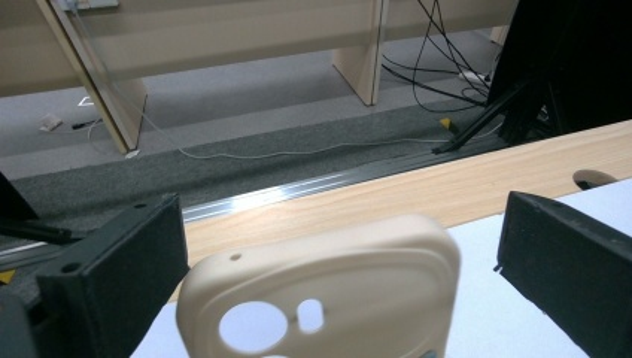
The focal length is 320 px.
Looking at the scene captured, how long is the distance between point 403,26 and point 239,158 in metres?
0.963

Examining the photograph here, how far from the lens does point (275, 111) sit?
173.9 centimetres

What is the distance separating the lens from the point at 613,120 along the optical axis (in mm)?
1066

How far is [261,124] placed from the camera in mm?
1649

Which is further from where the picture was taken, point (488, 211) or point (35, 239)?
point (35, 239)

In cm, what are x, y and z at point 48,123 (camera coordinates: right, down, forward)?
(-137.7, -29.2, 165.5)

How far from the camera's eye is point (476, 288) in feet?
0.832

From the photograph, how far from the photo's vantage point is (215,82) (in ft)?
6.555

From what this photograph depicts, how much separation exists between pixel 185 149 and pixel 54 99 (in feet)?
3.436

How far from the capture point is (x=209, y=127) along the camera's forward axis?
164.0 centimetres

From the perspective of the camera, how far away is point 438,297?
97 millimetres

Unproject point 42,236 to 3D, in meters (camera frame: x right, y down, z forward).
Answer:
(-0.902, 0.188, 1.060)

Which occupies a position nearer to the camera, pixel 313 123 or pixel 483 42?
pixel 313 123

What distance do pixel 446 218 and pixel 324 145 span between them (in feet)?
3.928

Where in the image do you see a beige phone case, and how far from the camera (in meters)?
[328, 297], 0.088 meters

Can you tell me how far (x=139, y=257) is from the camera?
0.069m

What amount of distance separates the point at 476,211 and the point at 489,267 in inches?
3.34

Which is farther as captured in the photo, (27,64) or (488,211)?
(27,64)
